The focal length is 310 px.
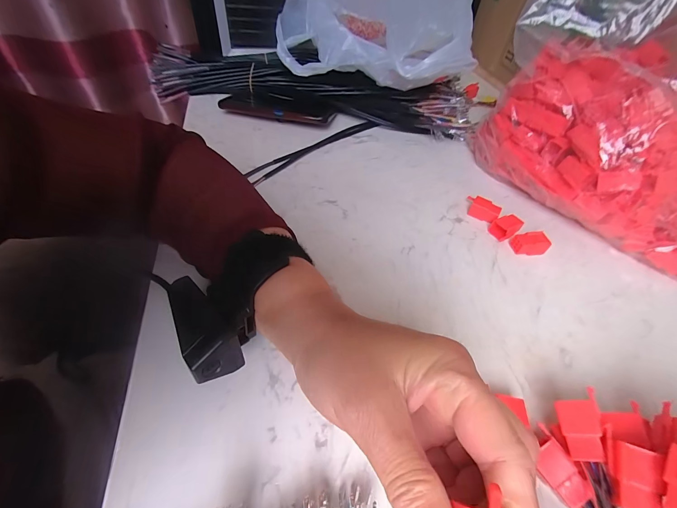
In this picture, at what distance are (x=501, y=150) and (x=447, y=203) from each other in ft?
0.30

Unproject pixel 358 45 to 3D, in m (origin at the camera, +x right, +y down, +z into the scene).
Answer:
(0.028, -0.295, 0.438)

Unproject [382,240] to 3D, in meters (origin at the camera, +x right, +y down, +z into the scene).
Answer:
(0.044, -0.014, 0.313)

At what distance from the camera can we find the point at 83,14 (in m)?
0.69

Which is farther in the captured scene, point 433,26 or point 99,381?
point 433,26

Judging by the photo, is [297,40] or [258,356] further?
[297,40]

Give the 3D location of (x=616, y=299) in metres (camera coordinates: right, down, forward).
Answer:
(0.255, 0.042, 0.284)

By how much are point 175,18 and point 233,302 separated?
67.2 cm

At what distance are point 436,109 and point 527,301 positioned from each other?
32.4 cm

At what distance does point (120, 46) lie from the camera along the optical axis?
2.241 feet

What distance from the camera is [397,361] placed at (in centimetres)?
13.5

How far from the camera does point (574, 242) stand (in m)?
0.34

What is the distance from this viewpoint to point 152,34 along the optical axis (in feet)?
2.19

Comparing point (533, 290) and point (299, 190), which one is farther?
point (299, 190)

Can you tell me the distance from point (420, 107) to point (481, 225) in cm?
23.4

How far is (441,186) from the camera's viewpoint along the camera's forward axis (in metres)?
0.38

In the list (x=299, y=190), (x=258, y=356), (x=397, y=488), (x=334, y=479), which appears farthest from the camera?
(x=299, y=190)

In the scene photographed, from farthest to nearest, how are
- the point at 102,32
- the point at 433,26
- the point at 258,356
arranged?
the point at 102,32
the point at 433,26
the point at 258,356

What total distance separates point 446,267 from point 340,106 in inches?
12.17

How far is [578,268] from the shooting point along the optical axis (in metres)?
0.31

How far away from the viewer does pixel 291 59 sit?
43.3 centimetres

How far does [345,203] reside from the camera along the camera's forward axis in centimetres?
34.4

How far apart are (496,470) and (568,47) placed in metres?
0.41
